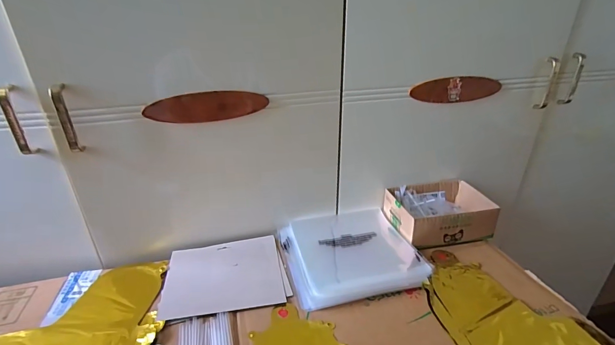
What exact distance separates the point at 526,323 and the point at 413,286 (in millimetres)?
161

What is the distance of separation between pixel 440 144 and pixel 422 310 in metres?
0.351

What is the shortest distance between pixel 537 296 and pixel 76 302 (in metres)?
0.742

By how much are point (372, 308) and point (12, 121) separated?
1.966ft

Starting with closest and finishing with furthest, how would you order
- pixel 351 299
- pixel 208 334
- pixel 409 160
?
pixel 208 334 < pixel 351 299 < pixel 409 160

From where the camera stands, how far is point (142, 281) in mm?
571

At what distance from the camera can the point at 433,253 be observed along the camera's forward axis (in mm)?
630

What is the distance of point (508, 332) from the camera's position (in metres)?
0.477

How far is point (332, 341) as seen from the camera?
470 millimetres

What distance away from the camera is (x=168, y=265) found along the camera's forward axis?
1.974ft

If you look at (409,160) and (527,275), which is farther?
(409,160)

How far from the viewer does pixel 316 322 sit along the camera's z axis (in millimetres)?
499

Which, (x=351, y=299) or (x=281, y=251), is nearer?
(x=351, y=299)

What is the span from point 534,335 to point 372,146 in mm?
415

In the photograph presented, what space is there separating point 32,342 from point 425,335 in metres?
0.552

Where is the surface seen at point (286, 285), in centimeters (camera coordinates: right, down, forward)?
(-3.6, 18.9, 56.1)

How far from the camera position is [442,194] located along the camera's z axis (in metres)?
0.749

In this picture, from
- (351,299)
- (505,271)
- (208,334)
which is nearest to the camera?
(208,334)

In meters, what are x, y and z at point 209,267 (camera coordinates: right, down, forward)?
(-0.174, 0.169, 0.598)

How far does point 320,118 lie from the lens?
2.375 ft

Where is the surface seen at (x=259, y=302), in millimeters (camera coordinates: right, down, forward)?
(-75, 206, 533)

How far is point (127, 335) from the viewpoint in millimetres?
478

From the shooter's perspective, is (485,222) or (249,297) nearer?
(249,297)
